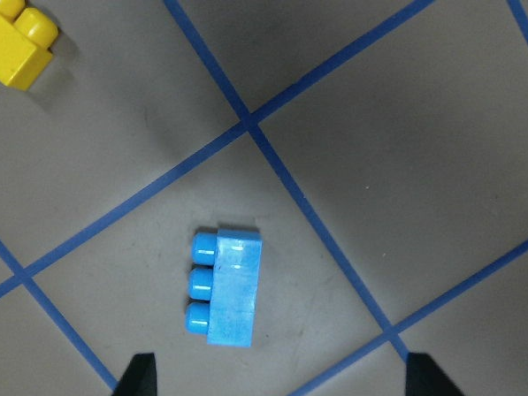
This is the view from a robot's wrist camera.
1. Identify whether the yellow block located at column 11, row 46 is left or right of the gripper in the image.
left
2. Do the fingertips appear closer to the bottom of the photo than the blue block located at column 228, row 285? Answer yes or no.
yes
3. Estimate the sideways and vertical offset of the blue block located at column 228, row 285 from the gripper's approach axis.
33mm to the left / 20mm down
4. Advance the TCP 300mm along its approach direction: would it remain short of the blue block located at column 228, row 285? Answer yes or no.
no
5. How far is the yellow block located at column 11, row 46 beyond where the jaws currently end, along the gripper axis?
roughly 152mm
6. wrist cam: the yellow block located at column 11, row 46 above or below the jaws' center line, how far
162mm up
